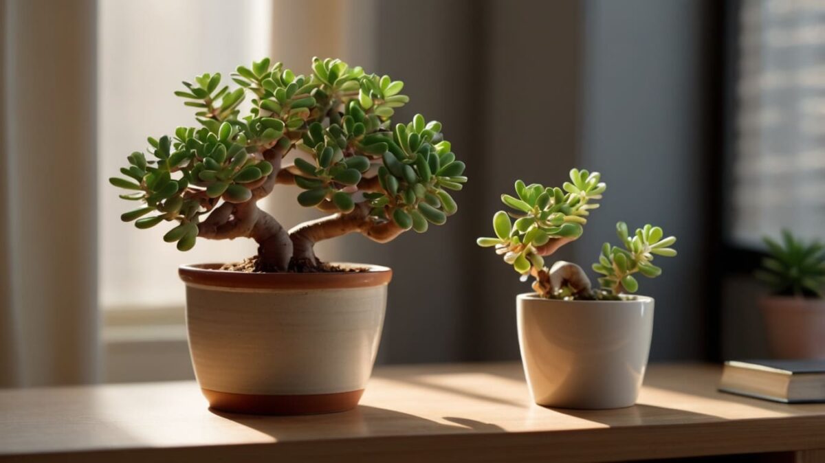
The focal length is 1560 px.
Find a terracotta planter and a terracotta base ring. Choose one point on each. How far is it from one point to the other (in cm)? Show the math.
Terracotta planter: at (283, 337), depth ≈ 110.0 cm
Terracotta base ring: at (283, 402), depth ≈ 111.1 cm
Gap in the image plane ≈ 4.7 cm
Depth gap = 111.1 − 110.0 = 1.1 cm
Straight-line distance = √(gap in the image plane² + depth gap²) = √(4.7² + 1.1²) = 4.8 cm
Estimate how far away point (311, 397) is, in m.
1.116
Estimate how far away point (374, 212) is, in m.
1.134
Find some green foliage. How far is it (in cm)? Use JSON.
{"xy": [305, 124], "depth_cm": 114.8}
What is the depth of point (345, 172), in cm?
108.2
